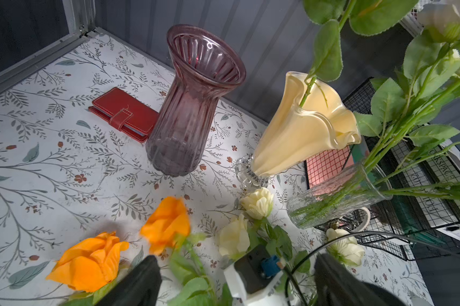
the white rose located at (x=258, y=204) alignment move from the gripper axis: right: 44 mm, down: 138 mm
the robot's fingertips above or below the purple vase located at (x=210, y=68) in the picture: below
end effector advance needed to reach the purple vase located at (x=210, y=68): 218 mm
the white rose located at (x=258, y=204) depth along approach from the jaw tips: 213 mm
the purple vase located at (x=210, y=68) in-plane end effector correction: left: 36 mm, up: 82 mm
